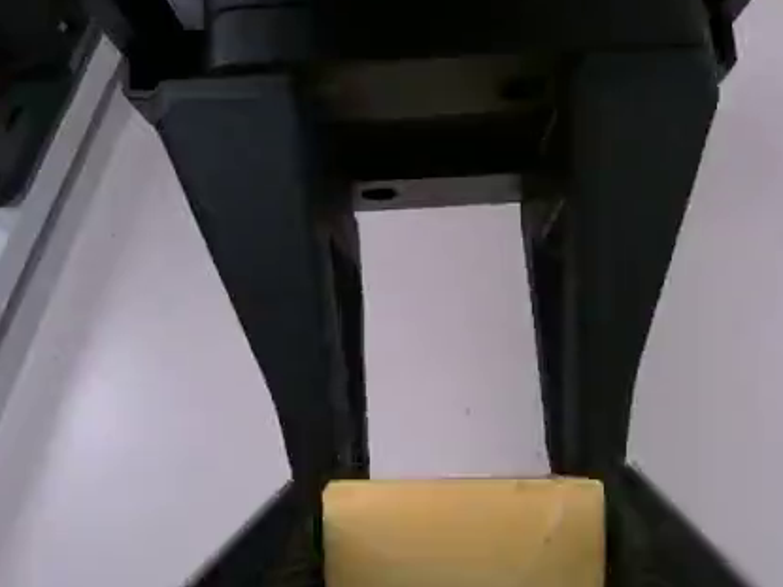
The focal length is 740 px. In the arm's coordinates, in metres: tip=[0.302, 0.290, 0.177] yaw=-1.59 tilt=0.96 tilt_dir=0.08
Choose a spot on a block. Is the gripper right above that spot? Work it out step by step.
Block: pixel (465, 557)
Going straight down, the gripper lands at: (467, 510)
Offset right in the picture ≈ 0.001 m
Offset up in the picture ≈ -0.007 m
Picture right, in the arm's axes = (cos(yaw), sin(yaw)) = (cos(-1.59), sin(-1.59)) = (-0.019, -1.000)
Picture up, in the arm's axes = (-sin(yaw), cos(yaw)) = (1.000, -0.019)
Move = offset right · picture right + offset up · picture up = 0.001 · (-0.019, -1.000) + (-0.007) · (1.000, -0.019) = (-0.007, -0.001) m
Goal = tip + move = (0.302, 0.290) + (-0.007, -0.001) = (0.295, 0.289) m
Length of the move = √((-0.007)² + (-0.001)²) = 0.007 m
Lined up (within 0.02 m)? 0.007 < 0.02, so yes
